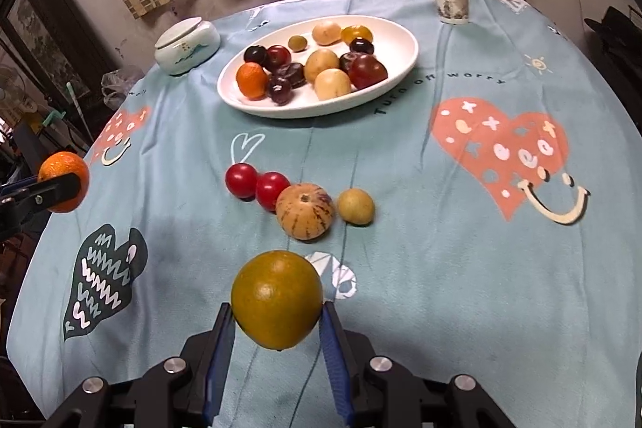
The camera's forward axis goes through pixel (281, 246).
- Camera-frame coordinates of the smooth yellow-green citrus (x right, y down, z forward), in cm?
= (-0.1, 2.2, 10.2)
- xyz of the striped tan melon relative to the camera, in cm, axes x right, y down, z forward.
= (1.8, -1.8, 19.4)
